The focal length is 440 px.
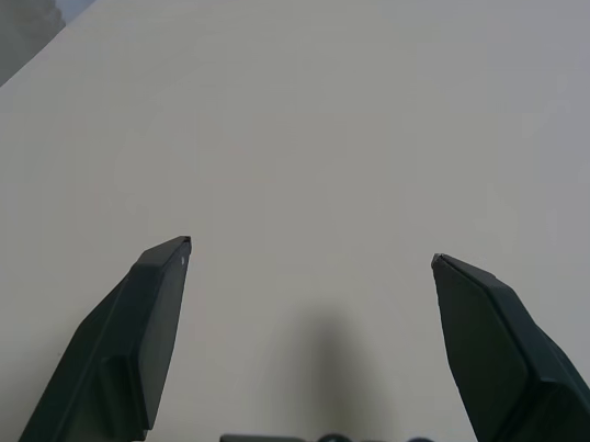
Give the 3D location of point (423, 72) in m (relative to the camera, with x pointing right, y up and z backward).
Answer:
(0.084, 0.097, -0.291)

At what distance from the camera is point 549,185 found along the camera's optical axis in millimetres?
237

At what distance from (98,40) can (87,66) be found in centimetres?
3.3

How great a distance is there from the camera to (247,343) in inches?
7.00

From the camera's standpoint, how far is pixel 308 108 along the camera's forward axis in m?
0.268

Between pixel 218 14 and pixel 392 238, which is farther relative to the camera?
pixel 218 14

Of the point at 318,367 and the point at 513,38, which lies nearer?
the point at 318,367

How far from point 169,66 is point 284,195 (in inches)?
5.50

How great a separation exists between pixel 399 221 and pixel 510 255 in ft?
0.176

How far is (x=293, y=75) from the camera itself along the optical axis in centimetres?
28.8

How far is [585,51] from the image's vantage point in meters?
0.303

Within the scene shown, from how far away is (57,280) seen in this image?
7.61 inches

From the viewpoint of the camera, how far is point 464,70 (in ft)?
0.958

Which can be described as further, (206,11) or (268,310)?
(206,11)

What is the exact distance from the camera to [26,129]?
25.6 cm

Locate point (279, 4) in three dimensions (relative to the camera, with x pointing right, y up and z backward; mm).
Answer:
(-13, 169, -345)

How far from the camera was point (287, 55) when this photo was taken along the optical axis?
302 mm

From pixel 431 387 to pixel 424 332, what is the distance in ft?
0.074

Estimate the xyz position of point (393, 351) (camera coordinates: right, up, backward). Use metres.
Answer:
(0.040, -0.053, -0.177)

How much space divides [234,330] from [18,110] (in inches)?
8.23

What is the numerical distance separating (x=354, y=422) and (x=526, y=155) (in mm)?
180
